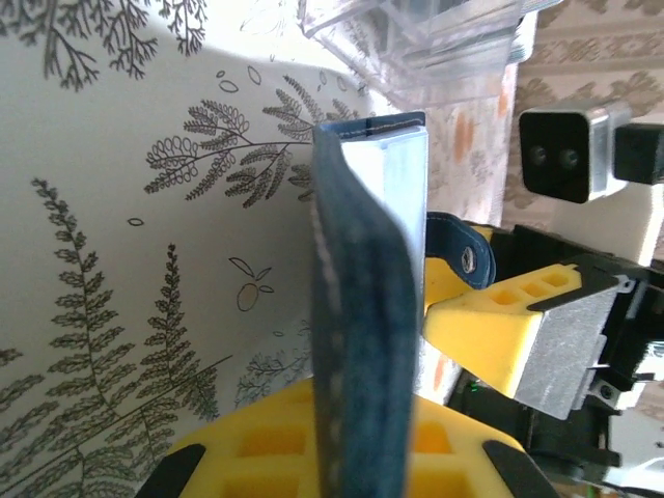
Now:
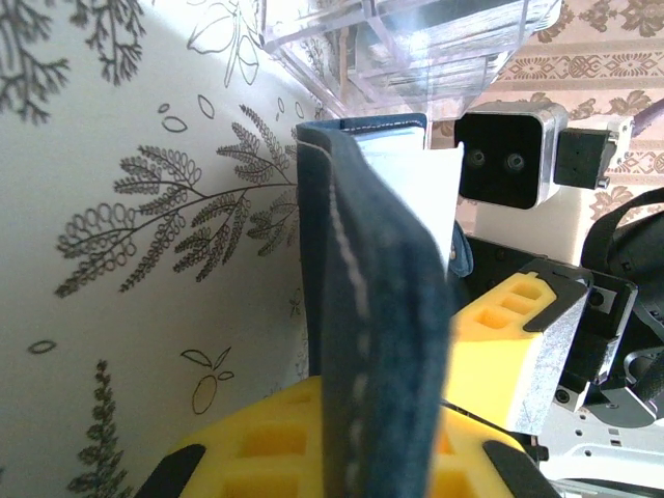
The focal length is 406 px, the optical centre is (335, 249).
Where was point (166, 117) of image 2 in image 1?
[222, 81]
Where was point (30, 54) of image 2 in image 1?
[135, 35]
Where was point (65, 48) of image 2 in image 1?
[155, 31]
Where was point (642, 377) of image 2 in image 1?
out of view
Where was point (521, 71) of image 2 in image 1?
[619, 49]
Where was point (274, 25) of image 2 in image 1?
[315, 12]
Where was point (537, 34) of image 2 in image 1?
[641, 6]
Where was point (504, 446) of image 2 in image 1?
on the gripper
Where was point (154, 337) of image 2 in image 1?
[208, 239]
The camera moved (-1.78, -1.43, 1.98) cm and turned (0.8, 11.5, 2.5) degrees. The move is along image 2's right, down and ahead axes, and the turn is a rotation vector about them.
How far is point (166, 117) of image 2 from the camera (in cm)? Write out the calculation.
In image 1: (222, 81)
Lens distortion: small
Corrected for the turn = (222, 81) rotated by (-0.8, -11.5, -2.5) degrees = (121, 81)
Disparity in x = 121 - 166 = -45 px
Pixels from centre = 121 - 335 = -214 px
Depth = (focal length · move right - pixels from centre · move ahead) / disparity = (406 · (-1.78) - (-214) · 1.98) / (-45) = (-722.68 - (-423.72)) / (-45) = -298.96 / (-45) = 6.6 cm
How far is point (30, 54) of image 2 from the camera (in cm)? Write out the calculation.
In image 1: (135, 35)
Lens distortion: small
Corrected for the turn = (135, 35) rotated by (-0.8, -11.5, -2.5) degrees = (12, 26)
Disparity in y = 26 - 54 = -28 px
Pixels from centre = 26 - 249 = -223 px
Depth = (focal length · move down - pixels from centre · move ahead) / disparity = (406 · (-1.43) - (-223) · 1.98) / (-28) = (-580.58 - (-441.54)) / (-28) = -139.04 / (-28) = 5.0 cm
